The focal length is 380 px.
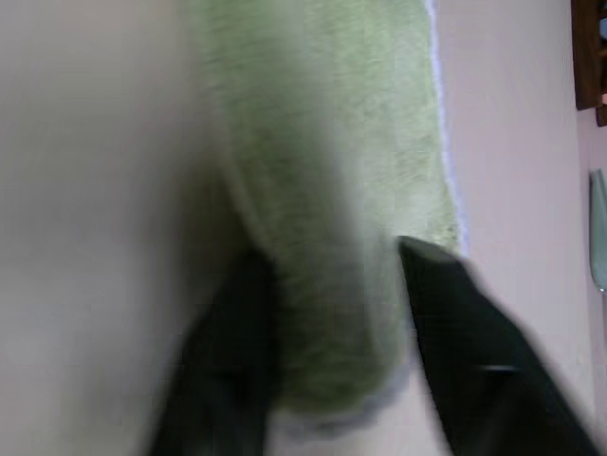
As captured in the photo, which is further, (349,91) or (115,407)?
(349,91)

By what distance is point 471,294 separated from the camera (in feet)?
0.238

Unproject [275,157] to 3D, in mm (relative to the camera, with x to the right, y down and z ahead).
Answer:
(-5, -15, 79)

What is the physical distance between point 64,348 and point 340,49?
0.313 feet

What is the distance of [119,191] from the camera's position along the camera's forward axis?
0.076m

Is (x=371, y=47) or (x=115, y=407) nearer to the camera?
(x=115, y=407)

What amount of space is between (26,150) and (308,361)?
2.64 inches

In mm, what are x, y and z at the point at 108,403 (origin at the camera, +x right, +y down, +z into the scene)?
(-37, 34, 73)

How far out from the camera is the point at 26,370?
65 millimetres

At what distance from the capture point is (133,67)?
7.9 cm

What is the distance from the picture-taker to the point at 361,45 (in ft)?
0.367

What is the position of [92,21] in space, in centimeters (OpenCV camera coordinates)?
(-4.2, -4.3, 7.6)

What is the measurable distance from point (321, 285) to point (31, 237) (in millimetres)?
56

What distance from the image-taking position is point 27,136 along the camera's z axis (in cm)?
6.7

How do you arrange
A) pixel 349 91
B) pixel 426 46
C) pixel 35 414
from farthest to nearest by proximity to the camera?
pixel 426 46
pixel 349 91
pixel 35 414

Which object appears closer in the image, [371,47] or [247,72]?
[247,72]

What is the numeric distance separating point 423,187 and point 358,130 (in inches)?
1.77

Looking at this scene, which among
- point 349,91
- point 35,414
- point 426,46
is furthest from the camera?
point 426,46

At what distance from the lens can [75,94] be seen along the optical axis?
73mm

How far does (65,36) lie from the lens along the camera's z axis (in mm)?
73

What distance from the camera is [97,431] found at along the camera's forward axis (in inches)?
2.81

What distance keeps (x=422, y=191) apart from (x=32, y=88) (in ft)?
0.381

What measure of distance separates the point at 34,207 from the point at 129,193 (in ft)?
0.055
